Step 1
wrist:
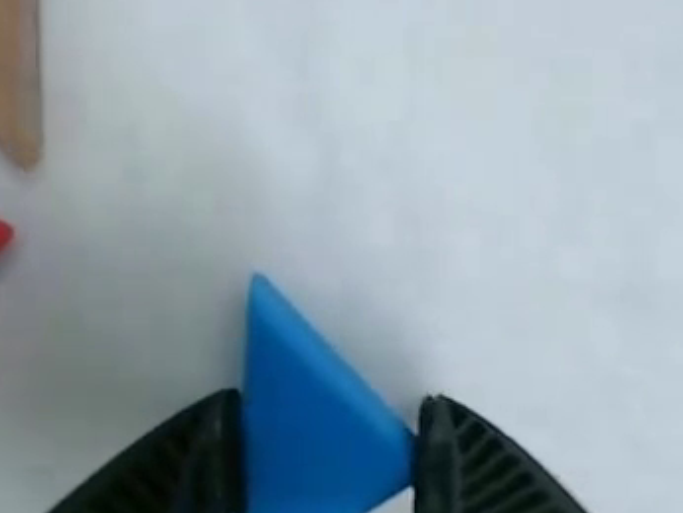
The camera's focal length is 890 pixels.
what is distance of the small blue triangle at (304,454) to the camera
12 cm.
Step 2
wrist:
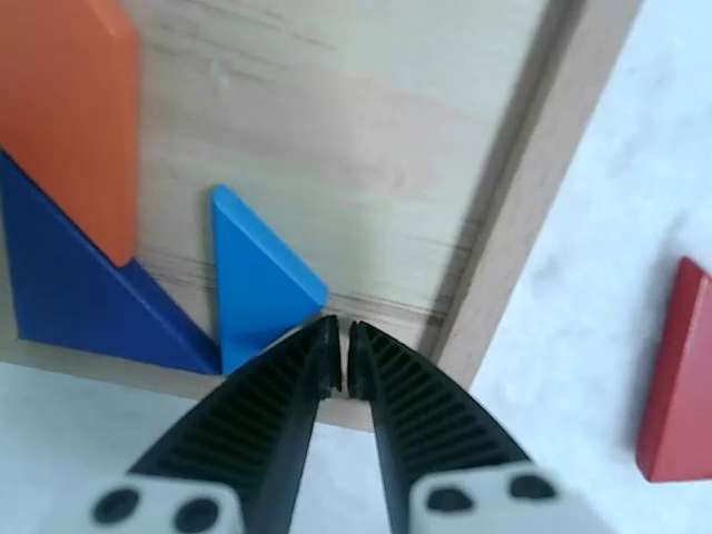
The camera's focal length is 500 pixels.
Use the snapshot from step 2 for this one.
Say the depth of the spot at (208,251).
12 cm.
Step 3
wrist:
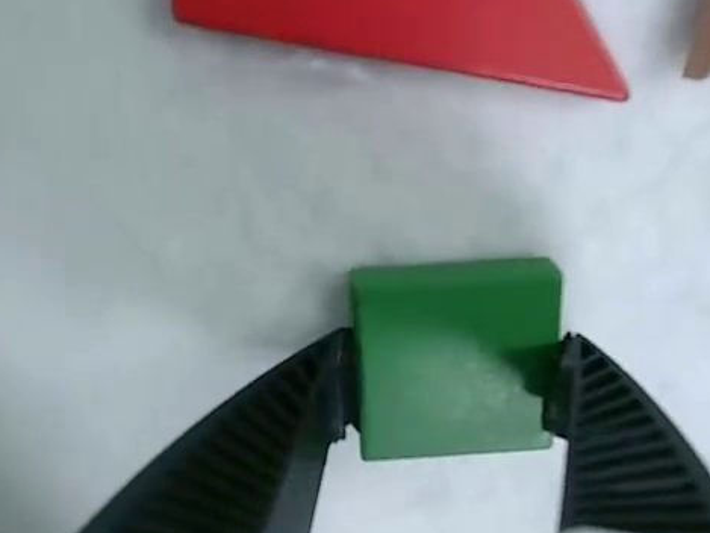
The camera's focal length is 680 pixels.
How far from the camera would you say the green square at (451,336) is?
The depth is 11 cm.
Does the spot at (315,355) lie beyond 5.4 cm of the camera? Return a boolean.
True
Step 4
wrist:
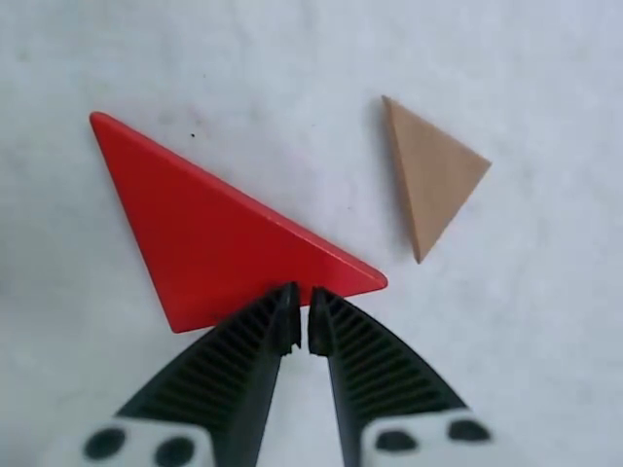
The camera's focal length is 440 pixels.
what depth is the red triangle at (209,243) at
About 12 cm from the camera.
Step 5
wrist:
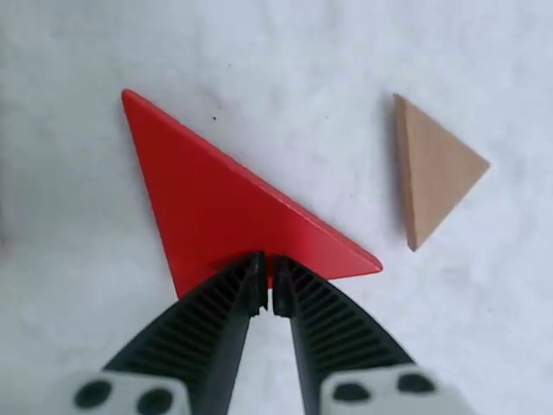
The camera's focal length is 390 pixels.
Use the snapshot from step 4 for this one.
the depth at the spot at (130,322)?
14 cm or so.
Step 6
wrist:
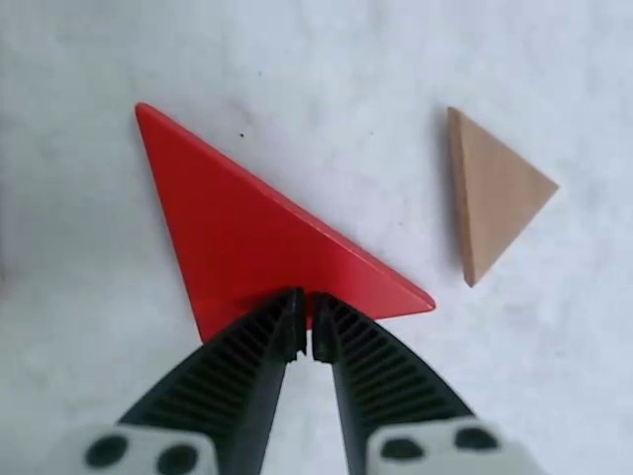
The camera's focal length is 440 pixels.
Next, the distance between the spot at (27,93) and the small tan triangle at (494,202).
Approximately 12 cm.
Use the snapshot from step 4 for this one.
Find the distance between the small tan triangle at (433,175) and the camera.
The camera is 12 cm from the small tan triangle at (433,175).
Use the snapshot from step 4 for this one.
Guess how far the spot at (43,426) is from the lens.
16 cm.
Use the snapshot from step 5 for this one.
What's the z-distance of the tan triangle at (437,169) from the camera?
Its depth is about 11 cm.
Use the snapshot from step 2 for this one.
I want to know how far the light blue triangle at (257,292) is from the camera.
Estimated at 12 cm.
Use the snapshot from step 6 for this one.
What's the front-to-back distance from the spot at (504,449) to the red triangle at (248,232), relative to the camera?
4 cm, approximately.
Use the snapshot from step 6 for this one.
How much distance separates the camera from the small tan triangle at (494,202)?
About 11 cm.
